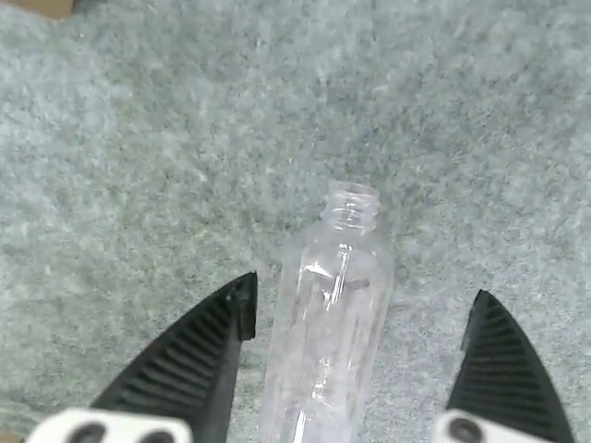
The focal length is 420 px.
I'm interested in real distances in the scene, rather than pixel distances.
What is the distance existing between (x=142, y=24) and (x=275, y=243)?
0.307 feet

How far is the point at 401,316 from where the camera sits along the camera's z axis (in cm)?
19.2

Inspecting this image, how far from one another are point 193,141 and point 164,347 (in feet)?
0.284

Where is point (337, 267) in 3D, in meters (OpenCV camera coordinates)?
(0.015, 0.019, 0.179)

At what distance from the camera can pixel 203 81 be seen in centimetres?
15.1

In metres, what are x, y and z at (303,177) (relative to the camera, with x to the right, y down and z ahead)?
(0.000, -0.018, 0.166)

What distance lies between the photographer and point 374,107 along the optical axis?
15.9 centimetres

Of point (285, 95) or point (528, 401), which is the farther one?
point (285, 95)

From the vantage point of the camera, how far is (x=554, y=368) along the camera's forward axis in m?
0.209

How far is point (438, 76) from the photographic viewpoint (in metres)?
0.158

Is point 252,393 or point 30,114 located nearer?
point 30,114

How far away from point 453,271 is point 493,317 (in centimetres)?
7.5

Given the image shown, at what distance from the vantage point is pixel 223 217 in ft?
0.554

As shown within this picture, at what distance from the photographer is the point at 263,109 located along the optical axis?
0.513ft

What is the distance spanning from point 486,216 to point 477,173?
20 millimetres

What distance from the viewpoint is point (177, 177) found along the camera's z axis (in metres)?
0.162

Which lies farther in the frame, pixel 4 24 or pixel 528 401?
pixel 4 24

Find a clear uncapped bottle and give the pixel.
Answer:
(331,317)
